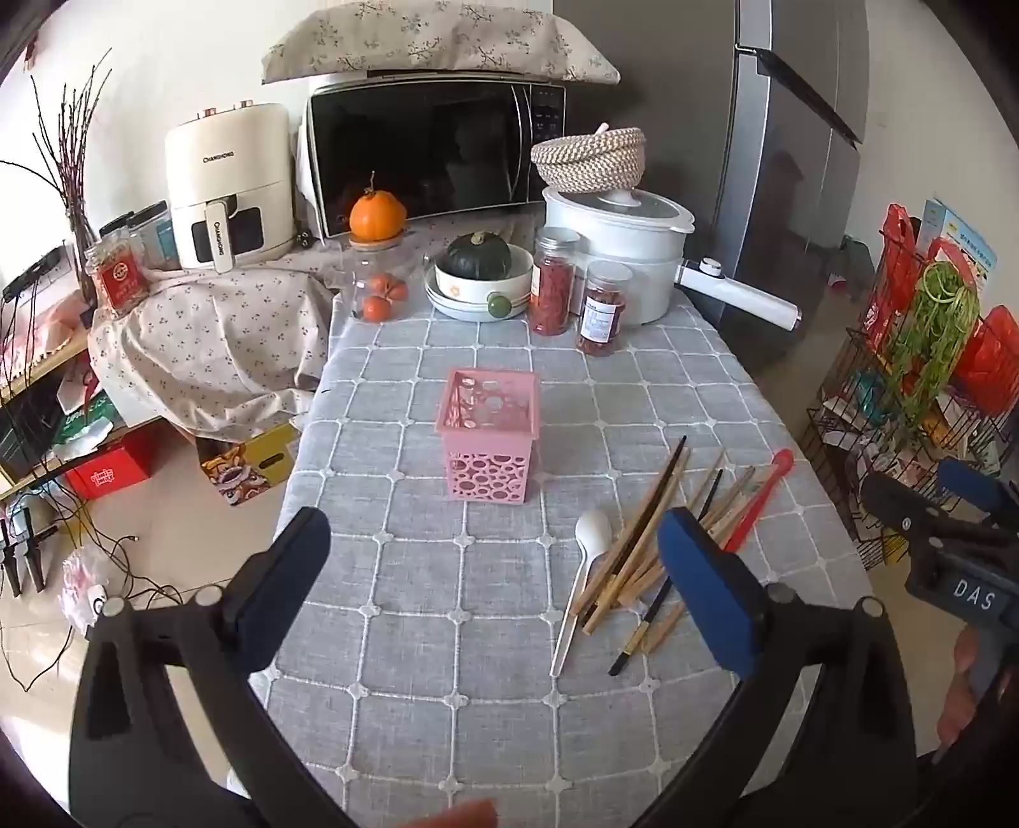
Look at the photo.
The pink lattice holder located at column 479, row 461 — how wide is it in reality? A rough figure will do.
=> Something like 73 mm.
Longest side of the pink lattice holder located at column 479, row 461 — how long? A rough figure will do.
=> Probably 116 mm.
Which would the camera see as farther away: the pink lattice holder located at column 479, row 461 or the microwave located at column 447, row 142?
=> It's the microwave.
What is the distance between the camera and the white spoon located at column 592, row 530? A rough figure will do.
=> Roughly 316 mm from the viewpoint.
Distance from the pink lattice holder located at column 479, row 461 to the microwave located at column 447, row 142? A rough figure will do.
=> Roughly 522 mm in a straight line.
